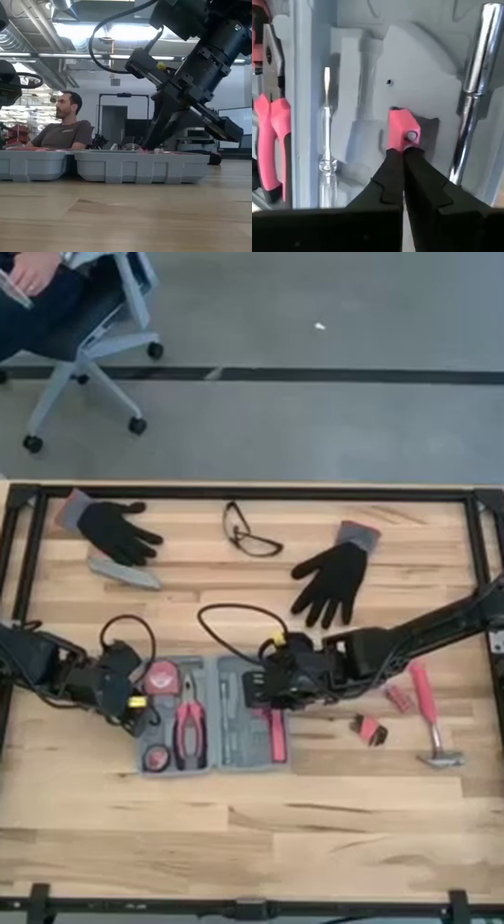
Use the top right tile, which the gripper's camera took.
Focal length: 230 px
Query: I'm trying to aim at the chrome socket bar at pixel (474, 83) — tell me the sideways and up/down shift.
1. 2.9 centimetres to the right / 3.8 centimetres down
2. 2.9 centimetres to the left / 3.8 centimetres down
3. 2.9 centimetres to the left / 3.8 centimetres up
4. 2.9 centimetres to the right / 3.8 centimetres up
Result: 4.
